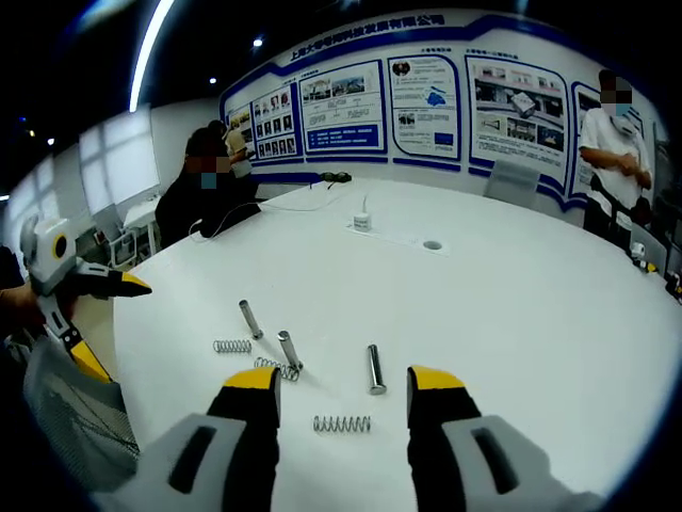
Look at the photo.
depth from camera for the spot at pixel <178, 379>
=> 200 millimetres
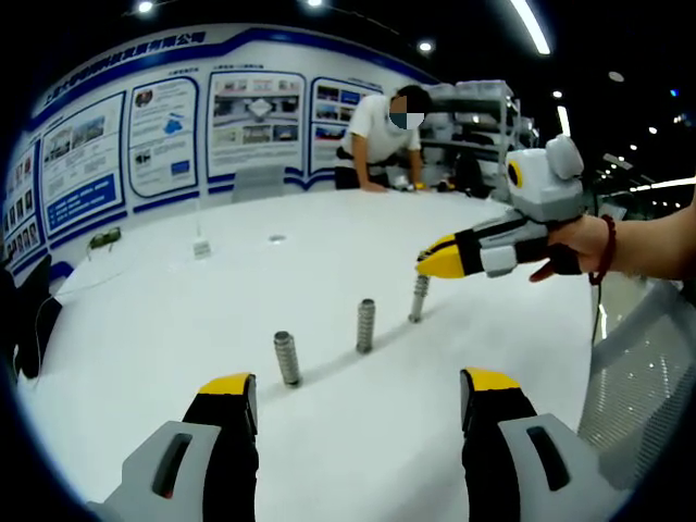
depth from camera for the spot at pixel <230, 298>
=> 286 millimetres
